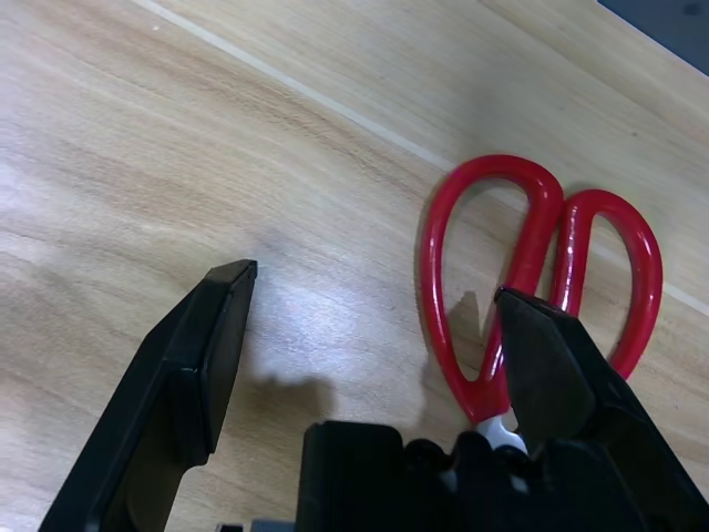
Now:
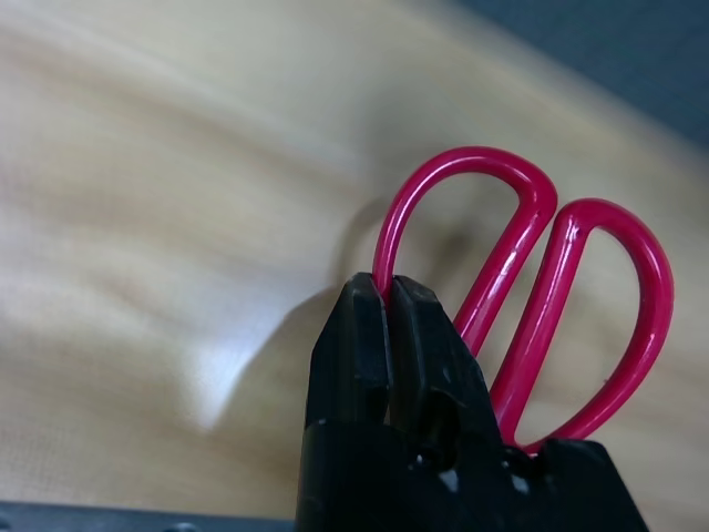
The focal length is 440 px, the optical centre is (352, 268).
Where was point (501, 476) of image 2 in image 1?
on the gripper
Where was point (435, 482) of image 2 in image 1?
on the gripper
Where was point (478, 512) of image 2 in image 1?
on the gripper
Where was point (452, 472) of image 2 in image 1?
on the gripper
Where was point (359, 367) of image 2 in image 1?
on the gripper
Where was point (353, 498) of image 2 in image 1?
on the gripper
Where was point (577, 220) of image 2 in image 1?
moved
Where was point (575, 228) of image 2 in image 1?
moved
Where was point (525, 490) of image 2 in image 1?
on the gripper
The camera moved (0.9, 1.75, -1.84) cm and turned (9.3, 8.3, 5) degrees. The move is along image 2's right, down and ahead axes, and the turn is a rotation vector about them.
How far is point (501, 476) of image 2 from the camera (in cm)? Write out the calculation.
Match in image 1: it moves with the camera, so can't triangulate
Estimated depth ~ 6.0 cm
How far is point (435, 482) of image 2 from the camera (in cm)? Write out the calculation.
Match in image 1: it moves with the camera, so can't triangulate
Estimated depth ~ 5.8 cm
